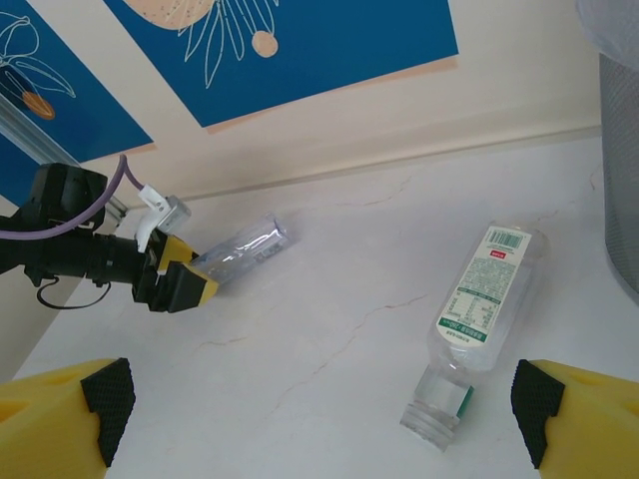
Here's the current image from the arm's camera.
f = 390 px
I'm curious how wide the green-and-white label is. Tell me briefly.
39 millimeters
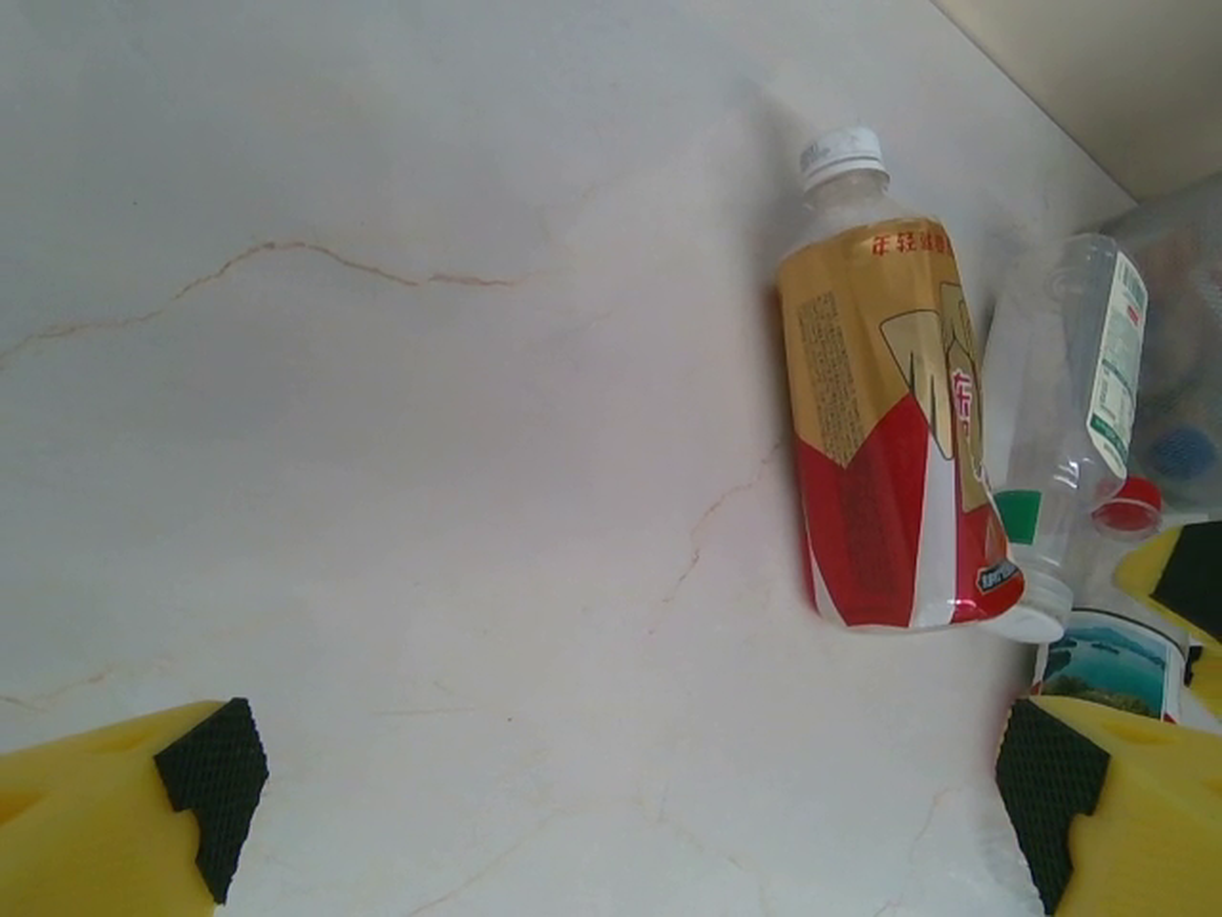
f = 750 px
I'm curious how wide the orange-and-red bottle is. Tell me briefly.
64 millimeters
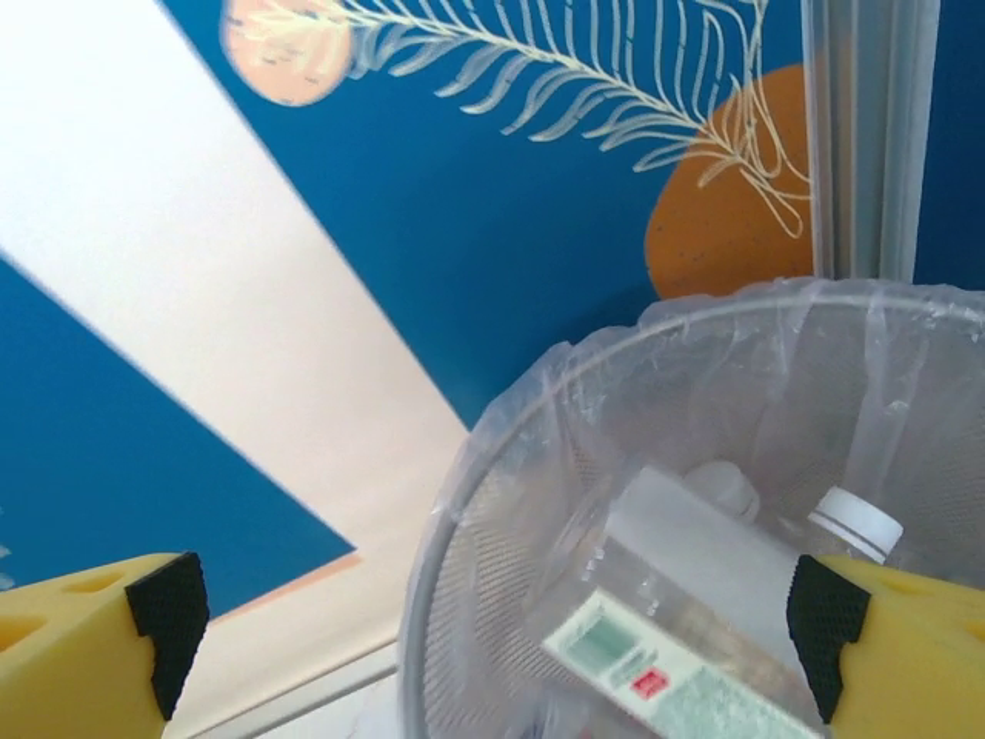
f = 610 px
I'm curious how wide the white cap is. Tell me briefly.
18 millimeters
